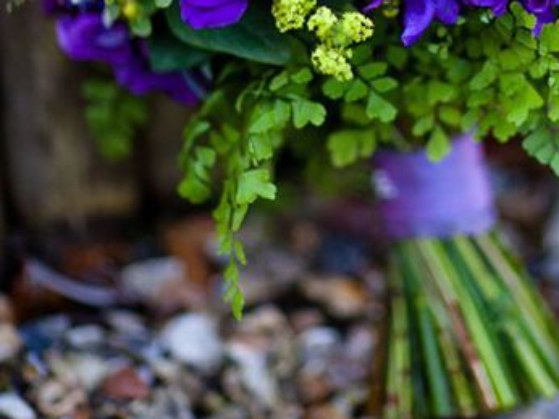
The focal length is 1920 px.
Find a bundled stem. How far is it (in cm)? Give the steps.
Pixel: (466, 334)
Opposite edges: (440, 238), (487, 413)
Apparent span = √((487 − 440)² + (413 − 238)²) = 181 px
Physical span ≈ 7.9 cm
Distance from the camera = focal length × physical span ÷ apparent span = 1920 × 7.9 ÷ 181 = 83.8 cm
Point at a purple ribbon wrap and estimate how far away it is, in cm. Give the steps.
Pixel: (435, 191)
Opposite edges: (377, 193), (490, 190)
Apparent span = √((490 − 377)² + (193 − 190)²) = 113 px
Physical span ≈ 5.0 cm
Distance from the camera = focal length × physical span ÷ apparent span = 1920 × 5.0 ÷ 113 = 85.0 cm
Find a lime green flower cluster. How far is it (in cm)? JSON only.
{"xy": [306, 2], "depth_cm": 70.1}
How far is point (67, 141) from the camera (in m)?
0.982
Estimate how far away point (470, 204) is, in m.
0.855
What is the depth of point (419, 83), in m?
0.758
